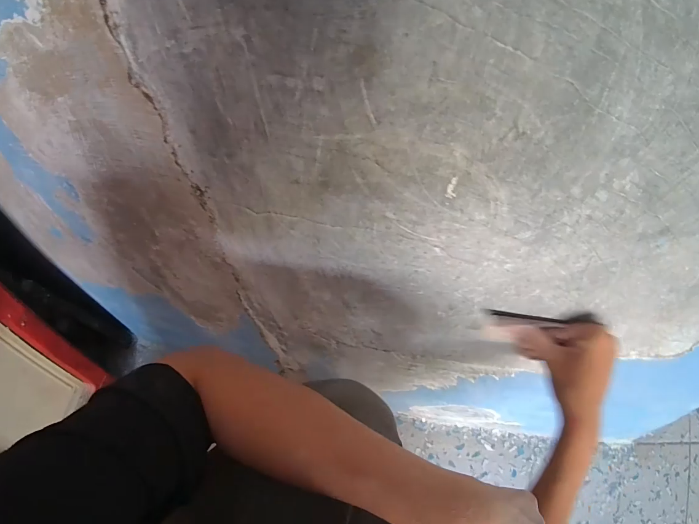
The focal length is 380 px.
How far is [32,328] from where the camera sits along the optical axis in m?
0.460

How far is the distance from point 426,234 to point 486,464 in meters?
0.508

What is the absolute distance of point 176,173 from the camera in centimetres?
26.7

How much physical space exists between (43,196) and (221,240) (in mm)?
254

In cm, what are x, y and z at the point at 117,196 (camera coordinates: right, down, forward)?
(-22.0, -6.6, 31.1)

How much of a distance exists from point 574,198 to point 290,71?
174 mm

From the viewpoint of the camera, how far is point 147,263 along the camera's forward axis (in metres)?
0.410

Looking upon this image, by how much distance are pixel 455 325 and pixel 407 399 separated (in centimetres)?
27.4

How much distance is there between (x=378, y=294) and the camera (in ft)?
1.118

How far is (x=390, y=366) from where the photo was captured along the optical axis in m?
0.478

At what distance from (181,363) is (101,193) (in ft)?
0.659

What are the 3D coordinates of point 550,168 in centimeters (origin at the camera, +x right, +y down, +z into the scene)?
(11.0, -5.3, 18.4)

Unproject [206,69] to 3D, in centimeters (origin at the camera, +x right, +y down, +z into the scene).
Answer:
(-7.9, -11.1, 18.4)

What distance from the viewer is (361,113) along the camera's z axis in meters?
0.191

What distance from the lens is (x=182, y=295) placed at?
0.459 m

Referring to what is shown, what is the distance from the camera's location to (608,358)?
0.262m

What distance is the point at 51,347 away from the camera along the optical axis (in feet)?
1.565

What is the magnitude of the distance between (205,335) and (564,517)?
539 mm
